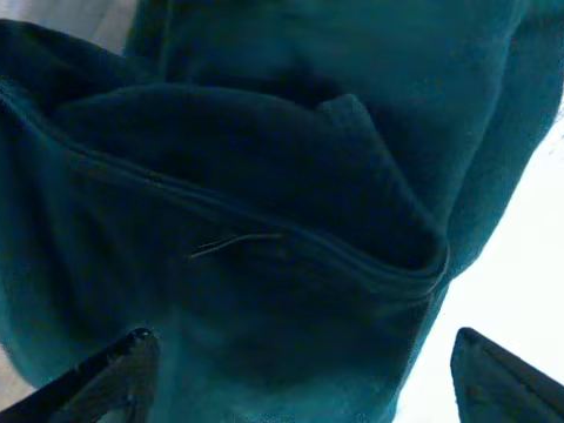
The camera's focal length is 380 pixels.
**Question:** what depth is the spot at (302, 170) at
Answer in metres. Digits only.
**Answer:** 0.104

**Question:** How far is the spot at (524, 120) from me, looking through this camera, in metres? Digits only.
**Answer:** 0.108

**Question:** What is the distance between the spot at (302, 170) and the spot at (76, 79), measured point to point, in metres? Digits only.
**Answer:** 0.074

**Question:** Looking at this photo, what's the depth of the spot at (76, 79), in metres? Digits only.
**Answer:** 0.117

